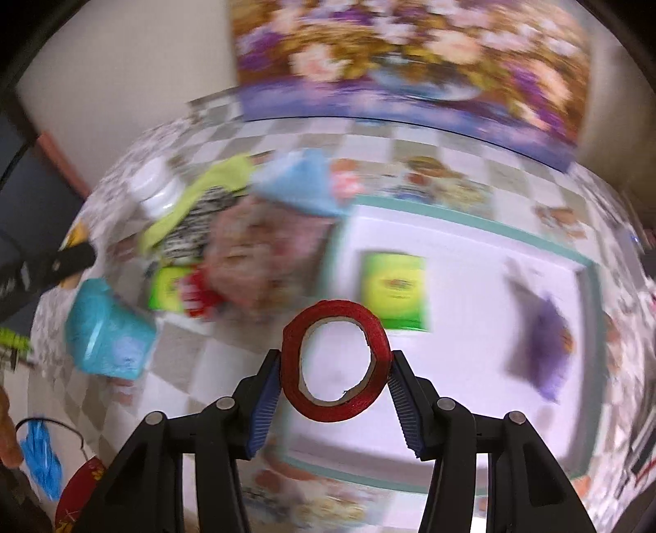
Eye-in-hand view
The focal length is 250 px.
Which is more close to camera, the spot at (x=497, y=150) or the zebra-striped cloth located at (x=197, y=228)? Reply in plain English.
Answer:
From the camera's viewpoint, the closer of the spot at (x=497, y=150) and the zebra-striped cloth located at (x=197, y=228) is the zebra-striped cloth located at (x=197, y=228).
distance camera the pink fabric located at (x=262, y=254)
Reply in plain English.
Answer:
The pink fabric located at (x=262, y=254) appears at a camera distance of 19.7 cm.
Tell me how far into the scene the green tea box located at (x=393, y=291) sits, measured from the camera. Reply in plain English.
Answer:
The green tea box located at (x=393, y=291) sits 18.6 cm from the camera.
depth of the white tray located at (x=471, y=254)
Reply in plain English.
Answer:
The depth of the white tray located at (x=471, y=254) is 21.6 cm.
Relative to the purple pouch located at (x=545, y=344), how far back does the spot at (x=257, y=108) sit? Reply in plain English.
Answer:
The extra depth of the spot at (x=257, y=108) over the purple pouch located at (x=545, y=344) is 19.4 cm.
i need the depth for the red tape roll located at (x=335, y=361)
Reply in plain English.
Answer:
Looking through the camera, the red tape roll located at (x=335, y=361) is about 19.5 cm away.
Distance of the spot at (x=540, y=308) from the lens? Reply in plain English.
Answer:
Relative to the camera, the spot at (x=540, y=308) sits at a depth of 18.5 cm.
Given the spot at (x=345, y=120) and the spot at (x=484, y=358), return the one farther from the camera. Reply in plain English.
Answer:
Looking at the spot at (x=345, y=120) and the spot at (x=484, y=358), the one further back is the spot at (x=345, y=120).
